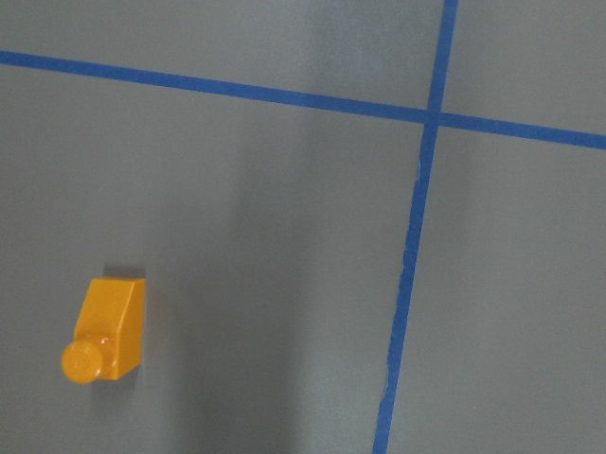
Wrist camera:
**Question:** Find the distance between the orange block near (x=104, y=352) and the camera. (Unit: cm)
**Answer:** approx. 27.9 centimeters

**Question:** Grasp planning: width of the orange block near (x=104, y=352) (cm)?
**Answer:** approx. 4.5 centimeters

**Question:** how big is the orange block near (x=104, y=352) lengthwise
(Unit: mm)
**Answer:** approx. 69 millimeters

